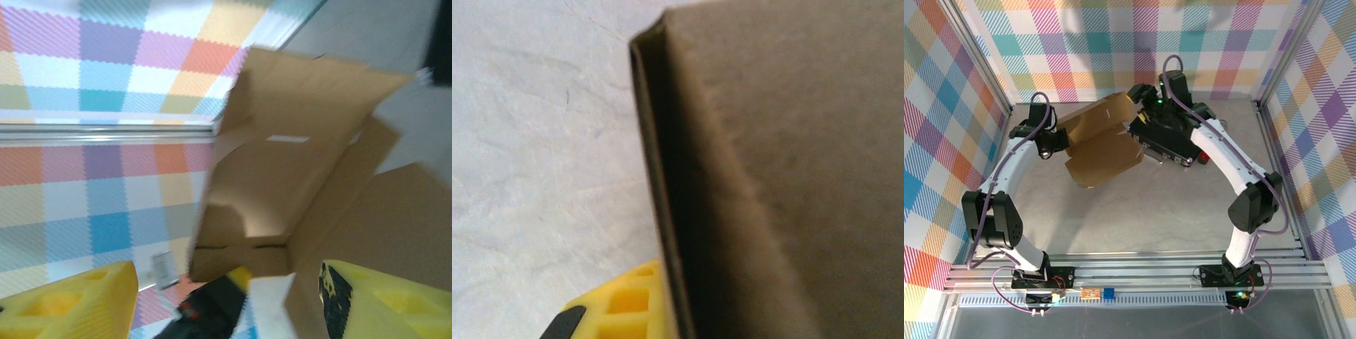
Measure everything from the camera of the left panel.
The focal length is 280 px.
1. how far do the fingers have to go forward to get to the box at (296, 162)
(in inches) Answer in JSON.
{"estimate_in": 7.4}
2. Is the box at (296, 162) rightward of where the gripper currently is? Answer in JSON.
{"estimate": true}
